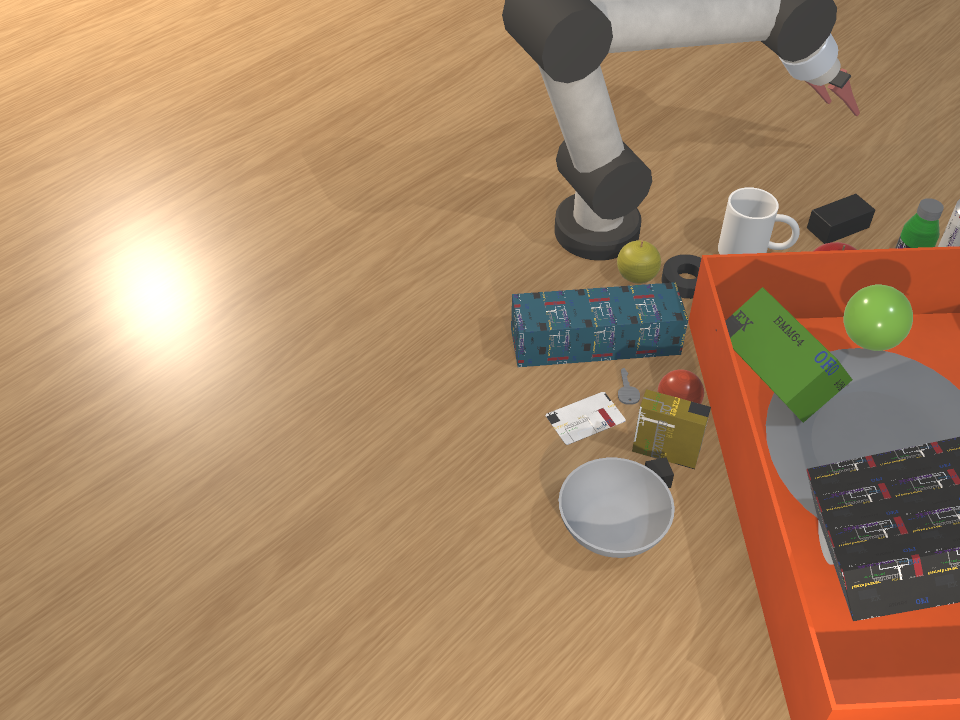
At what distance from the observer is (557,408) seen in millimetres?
1333

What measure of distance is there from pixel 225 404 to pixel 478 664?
473 millimetres

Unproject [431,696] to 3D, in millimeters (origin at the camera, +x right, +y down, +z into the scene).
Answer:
(-49, 340, 1077)

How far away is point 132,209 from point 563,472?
786mm

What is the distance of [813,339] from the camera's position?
1218mm

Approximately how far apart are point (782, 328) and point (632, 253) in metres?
0.274

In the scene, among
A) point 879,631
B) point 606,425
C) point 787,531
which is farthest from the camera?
point 606,425

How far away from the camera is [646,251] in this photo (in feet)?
4.754

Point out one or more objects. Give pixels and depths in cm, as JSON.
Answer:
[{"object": "key", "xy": [628, 391], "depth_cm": 134.7}, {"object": "card", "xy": [585, 418], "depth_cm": 132.1}]

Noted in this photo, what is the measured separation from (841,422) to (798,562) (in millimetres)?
195

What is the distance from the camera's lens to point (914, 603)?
0.954 m

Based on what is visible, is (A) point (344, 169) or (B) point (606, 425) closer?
(B) point (606, 425)

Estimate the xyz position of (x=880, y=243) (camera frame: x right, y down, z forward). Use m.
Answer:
(0.580, -0.169, 1.543)

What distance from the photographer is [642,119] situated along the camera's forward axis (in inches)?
68.84

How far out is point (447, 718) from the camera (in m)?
1.062

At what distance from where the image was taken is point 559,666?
1099mm

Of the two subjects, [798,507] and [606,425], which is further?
[606,425]

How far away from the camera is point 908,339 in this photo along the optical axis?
140.9 cm
